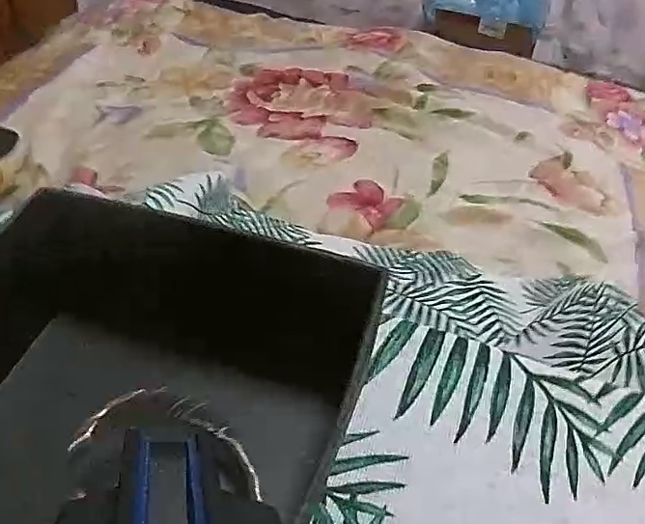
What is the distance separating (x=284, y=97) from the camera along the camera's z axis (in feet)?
3.308

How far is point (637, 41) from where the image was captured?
1627mm

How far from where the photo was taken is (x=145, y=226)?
0.634 ft

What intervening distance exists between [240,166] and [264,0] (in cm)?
135.6

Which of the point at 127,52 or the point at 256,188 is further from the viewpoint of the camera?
the point at 127,52

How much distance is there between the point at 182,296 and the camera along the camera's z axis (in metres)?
0.202

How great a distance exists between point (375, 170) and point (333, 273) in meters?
0.693

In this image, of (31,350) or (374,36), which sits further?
(374,36)

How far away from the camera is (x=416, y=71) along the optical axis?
1115mm

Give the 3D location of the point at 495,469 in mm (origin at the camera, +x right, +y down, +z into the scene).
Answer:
(64, 70, 195)

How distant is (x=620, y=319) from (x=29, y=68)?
3.399ft

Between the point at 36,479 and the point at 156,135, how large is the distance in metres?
0.787

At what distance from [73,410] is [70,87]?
0.908m

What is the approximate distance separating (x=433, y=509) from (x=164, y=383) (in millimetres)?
104

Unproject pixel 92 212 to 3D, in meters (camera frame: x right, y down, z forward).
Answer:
(-0.079, -0.018, 0.195)

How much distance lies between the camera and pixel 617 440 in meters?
0.206

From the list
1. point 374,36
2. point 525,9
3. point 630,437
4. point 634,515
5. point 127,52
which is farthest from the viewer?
point 525,9

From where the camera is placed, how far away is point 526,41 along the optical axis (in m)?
1.608

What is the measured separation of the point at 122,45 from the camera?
3.649ft

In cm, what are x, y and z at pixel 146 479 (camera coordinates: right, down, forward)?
(-3.1, 3.9, 9.9)

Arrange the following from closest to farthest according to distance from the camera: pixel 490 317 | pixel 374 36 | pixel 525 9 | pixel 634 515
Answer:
1. pixel 634 515
2. pixel 490 317
3. pixel 374 36
4. pixel 525 9

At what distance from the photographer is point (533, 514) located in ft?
0.597
